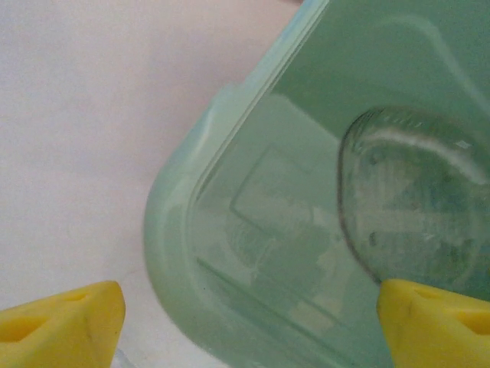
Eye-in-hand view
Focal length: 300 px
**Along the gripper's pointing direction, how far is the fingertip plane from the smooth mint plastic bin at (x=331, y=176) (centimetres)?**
24.0 cm.

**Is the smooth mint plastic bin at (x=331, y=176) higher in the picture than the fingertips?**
Yes.

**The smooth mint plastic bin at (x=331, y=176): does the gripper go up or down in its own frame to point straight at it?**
Go down.

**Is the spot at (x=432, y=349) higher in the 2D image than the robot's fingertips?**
No.

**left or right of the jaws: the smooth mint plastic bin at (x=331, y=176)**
Right, that's it.

